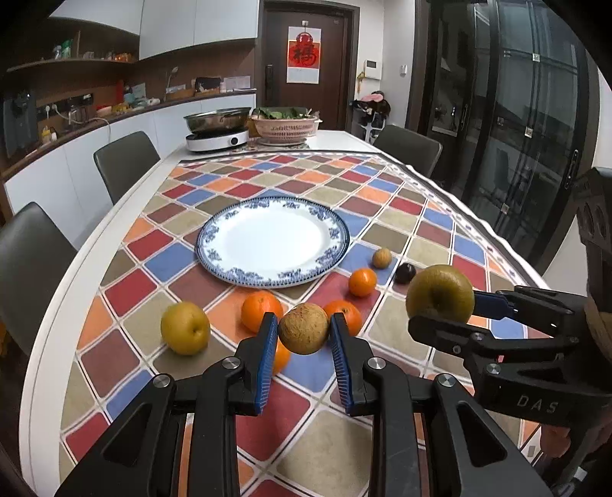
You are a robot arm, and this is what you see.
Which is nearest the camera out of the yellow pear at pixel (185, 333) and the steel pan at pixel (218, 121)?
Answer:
The yellow pear, I think.
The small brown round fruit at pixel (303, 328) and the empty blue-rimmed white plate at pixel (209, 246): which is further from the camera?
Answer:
That's the empty blue-rimmed white plate.
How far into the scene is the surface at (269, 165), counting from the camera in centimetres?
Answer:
About 60.1 cm.
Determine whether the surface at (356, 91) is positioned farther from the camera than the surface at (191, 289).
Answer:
Yes.
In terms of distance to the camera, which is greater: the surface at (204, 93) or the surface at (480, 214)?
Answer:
The surface at (204, 93) is more distant.
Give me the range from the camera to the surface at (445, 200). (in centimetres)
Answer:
50.5 cm or so.
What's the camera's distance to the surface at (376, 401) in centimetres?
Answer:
6.4 cm from the camera.
